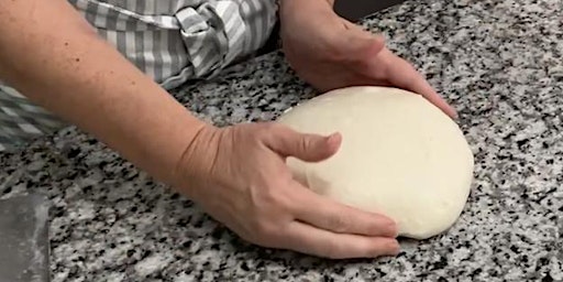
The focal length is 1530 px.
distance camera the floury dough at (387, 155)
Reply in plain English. The range from the camera to the floury dough at (387, 155) is 1.22 m.
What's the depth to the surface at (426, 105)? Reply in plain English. From the lens, the surface at (426, 105) is about 1.29 m away.
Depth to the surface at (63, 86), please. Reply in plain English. From the viewpoint of this photo, the surface at (63, 86) is 1.22 m away.
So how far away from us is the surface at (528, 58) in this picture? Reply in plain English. From the lens, the surface at (528, 58) is about 1.38 m away.
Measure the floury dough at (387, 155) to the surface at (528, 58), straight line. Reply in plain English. Measured point to point, the floury dough at (387, 155) and the surface at (528, 58) are 0.23 m apart.
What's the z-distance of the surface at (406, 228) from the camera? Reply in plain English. The distance from the camera to the surface at (406, 228) comes out to 1.21 m.
